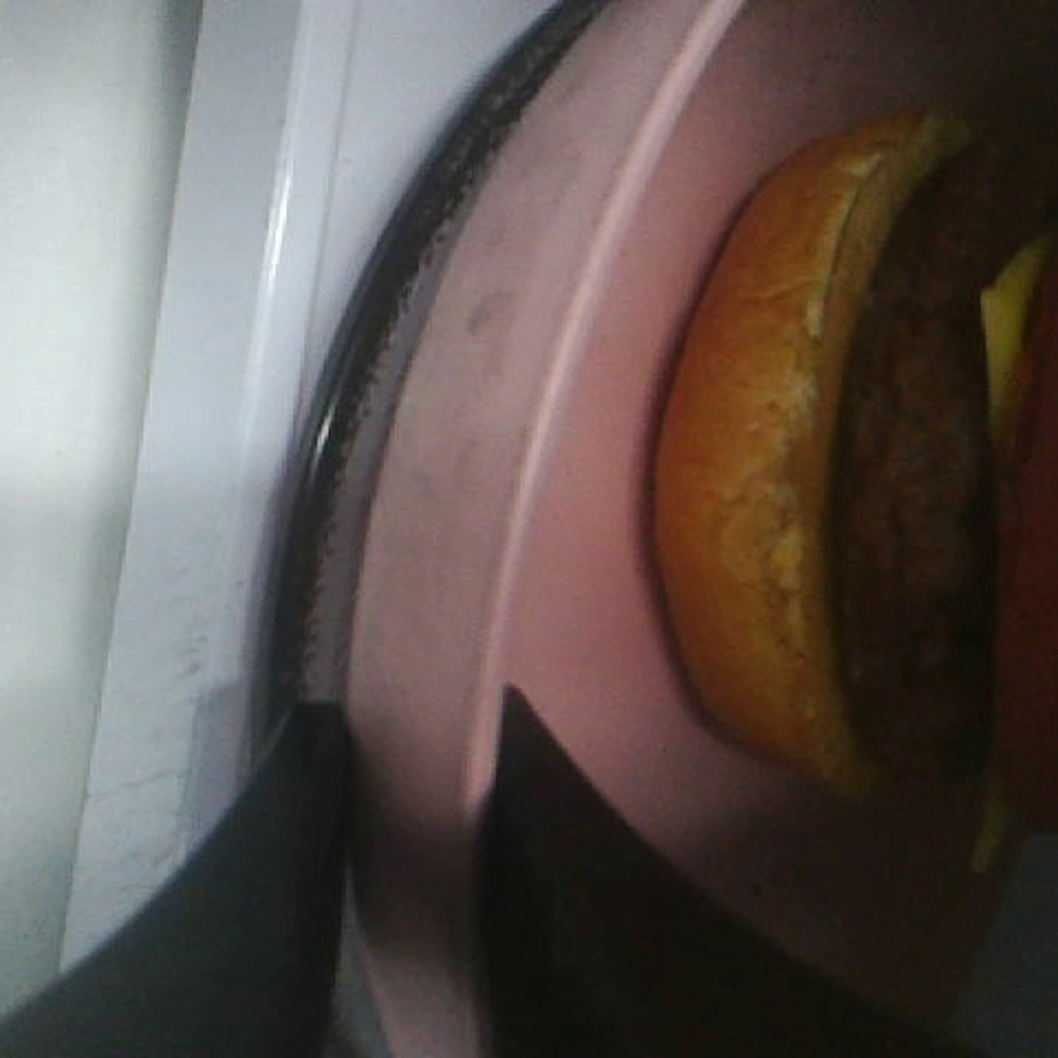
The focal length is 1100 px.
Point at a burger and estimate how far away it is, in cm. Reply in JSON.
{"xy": [871, 472], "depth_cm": 14.7}
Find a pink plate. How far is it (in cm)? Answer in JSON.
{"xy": [508, 571], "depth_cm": 9.5}
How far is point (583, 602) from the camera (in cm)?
16.4
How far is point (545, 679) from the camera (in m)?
0.161
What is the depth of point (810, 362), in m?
0.149
